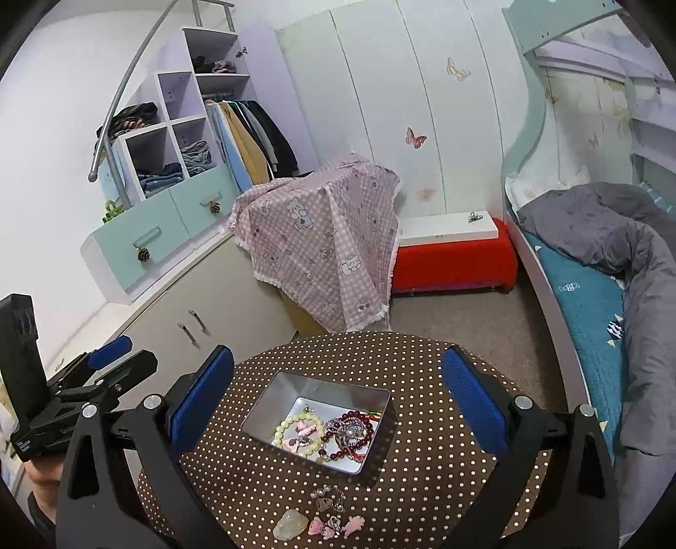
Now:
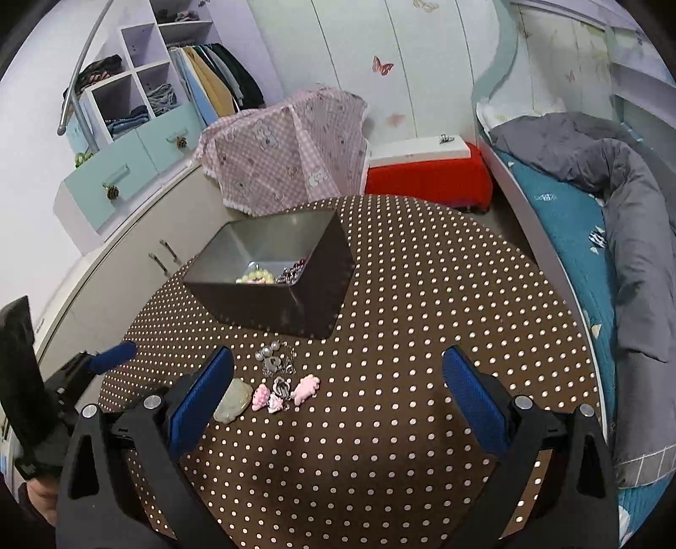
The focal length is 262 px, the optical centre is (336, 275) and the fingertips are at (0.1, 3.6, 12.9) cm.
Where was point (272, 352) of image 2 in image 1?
[324, 494]
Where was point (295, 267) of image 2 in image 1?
[343, 415]
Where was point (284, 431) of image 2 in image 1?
out of view
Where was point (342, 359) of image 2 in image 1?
[383, 505]
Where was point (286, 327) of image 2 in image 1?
[336, 474]
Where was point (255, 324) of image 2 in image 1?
[307, 465]
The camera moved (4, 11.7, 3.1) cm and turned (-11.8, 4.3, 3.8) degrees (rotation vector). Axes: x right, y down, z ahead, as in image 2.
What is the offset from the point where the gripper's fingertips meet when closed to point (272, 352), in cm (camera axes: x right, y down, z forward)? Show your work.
Match in image 1: (324, 494)
Lens distortion: too large to triangulate
Depth by eye ≈ 21.5 cm
Right of the camera ≈ -5.6 cm
Down from the camera ≈ 6.6 cm
From the fingertips = (right, down, depth) - fingertips = (-5.6, 6.6, 21.5) - (0.1, 3.6, 12.9) = (-5.7, 3.0, 8.6) cm
Is that point where the fingertips would close? no
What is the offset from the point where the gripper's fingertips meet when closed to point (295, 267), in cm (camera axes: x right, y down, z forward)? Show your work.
Match in image 1: (343, 415)
Lens distortion: too large to triangulate
Depth by eye ≈ 27.9 cm
Right of the camera = (x - centre x) · depth / focal length = (295 - 336) · 27.9 / 262 = -4.4 cm
Down from the camera = (y - centre y) · depth / focal length = (267 - 275) · 27.9 / 262 = -0.9 cm
From the fingertips = (right, down, depth) - fingertips = (-4.4, -0.9, 27.9) - (0.1, 3.6, 12.9) = (-4.5, -4.5, 15.0) cm
Is that point where the fingertips would close? no
